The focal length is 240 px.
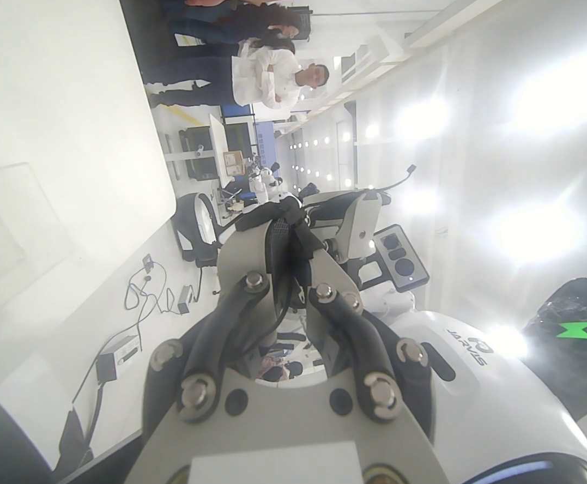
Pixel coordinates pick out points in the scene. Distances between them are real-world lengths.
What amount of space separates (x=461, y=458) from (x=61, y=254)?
544 mm

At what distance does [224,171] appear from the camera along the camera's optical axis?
222.2 centimetres

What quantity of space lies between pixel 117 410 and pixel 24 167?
5.063 feet

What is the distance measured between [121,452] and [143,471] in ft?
2.19

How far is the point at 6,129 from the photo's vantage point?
0.805 feet

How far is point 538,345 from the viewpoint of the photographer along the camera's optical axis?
1.517 ft

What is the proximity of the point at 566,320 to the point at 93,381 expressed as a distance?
1697 millimetres

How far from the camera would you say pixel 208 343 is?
76mm

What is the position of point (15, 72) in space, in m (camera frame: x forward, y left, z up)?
(0.260, 0.306, 0.188)

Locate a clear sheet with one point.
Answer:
(18, 237)

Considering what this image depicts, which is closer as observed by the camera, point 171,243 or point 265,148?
point 171,243

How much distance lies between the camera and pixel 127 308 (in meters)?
1.51

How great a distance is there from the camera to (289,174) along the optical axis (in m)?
6.22

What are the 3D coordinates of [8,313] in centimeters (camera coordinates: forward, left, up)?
(23.1, 26.2, -6.5)

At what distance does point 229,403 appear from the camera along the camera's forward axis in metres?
0.07

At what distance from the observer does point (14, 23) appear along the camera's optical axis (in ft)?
0.87

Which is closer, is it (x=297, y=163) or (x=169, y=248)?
(x=169, y=248)

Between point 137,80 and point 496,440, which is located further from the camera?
point 137,80
